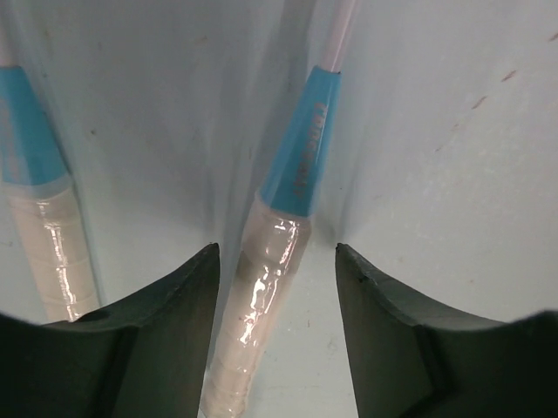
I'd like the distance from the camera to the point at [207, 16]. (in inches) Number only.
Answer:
4.4
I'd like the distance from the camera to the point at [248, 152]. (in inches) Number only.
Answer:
5.3
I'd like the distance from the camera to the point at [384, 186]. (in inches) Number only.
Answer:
5.3
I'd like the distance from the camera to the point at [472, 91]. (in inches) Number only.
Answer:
4.4
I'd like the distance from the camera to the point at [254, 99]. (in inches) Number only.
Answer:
4.9
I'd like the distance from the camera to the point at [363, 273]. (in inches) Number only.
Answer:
4.1
